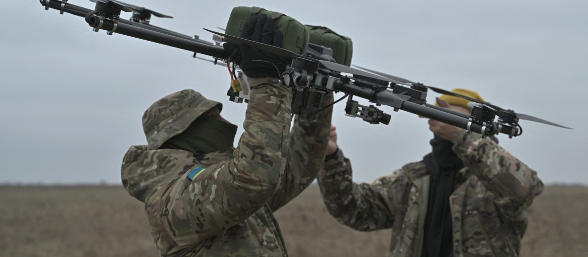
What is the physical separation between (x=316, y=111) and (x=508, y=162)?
6.29ft

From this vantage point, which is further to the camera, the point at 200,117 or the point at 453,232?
the point at 453,232

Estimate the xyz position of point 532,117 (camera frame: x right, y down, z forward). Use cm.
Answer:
(180, -8, 395)

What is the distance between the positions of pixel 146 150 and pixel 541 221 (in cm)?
2244

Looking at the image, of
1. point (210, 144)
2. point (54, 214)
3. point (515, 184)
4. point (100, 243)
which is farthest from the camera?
point (54, 214)

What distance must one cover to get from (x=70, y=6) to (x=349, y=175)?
10.6ft

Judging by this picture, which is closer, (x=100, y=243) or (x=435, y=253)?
(x=435, y=253)

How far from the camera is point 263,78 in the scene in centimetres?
336

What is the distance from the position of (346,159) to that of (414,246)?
1.12 m

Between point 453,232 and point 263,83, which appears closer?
point 263,83

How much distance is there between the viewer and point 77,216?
29.6 metres

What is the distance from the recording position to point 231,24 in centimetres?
337

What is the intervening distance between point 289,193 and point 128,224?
2278 centimetres

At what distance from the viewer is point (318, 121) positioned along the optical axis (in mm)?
4406

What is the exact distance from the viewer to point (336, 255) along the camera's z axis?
16.6m

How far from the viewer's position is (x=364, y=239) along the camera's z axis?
62.5 ft

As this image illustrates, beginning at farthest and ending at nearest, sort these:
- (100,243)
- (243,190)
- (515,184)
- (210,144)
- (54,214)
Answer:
(54,214) > (100,243) > (515,184) > (210,144) > (243,190)

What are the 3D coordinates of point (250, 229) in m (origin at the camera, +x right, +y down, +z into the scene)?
(-0.31, 0.72, 3.74)

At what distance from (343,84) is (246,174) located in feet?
2.79

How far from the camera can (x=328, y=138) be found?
4.54m

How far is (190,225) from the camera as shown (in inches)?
132

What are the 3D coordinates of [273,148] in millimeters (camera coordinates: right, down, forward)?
(-128, 124, 3223)

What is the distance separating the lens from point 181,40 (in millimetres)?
3279
